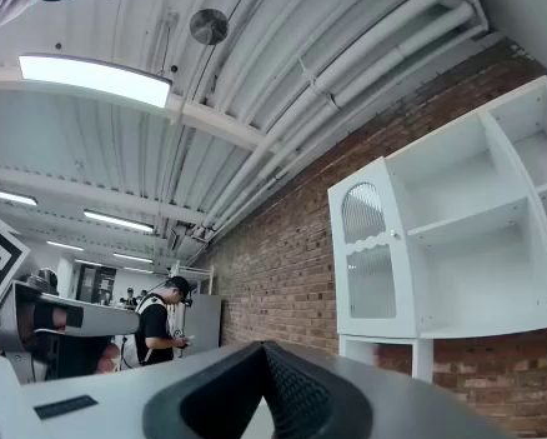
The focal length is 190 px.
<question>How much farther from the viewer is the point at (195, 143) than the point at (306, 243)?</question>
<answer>0.50 m</answer>
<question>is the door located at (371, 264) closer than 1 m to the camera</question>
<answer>Yes</answer>
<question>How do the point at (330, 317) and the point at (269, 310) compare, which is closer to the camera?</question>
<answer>The point at (330, 317)</answer>
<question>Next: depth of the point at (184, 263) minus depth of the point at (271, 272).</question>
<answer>2.87 m</answer>
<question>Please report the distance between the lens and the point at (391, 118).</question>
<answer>1.02 m</answer>
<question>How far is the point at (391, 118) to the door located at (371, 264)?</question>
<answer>0.97 m</answer>
